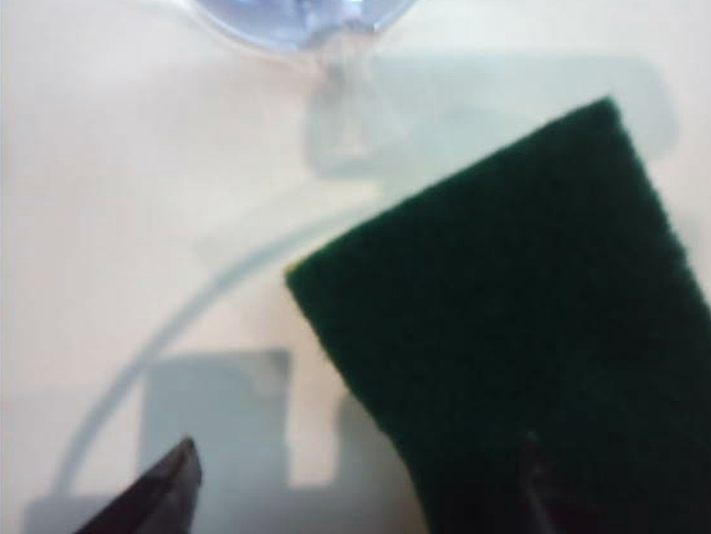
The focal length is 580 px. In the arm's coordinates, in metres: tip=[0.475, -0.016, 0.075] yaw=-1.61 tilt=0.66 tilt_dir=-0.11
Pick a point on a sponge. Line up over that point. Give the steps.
Sponge: at (523, 304)
Spot straight below the gripper: (362, 423)
Error right in the picture ≈ 0.029 m
Error up in the picture ≈ 0.026 m
Picture right, in the arm's axes = (cos(yaw), sin(yaw)) = (cos(-1.61), sin(-1.61)) = (-0.039, -0.999)
Picture up, in the arm's axes = (-sin(yaw), cos(yaw)) = (0.999, -0.039)
Move = error right × picture right + error up × picture up = 0.029 × (-0.039, -0.999) + 0.026 × (0.999, -0.039) = (0.025, -0.030) m
Target = tip + move = (0.475, -0.016) + (0.025, -0.030) = (0.500, -0.046) m
Length of the move = √(0.025² + (-0.030)²) = 0.039 m
Lined up already (within 0.02 m)? 0.039 ≥ 0.02, so no
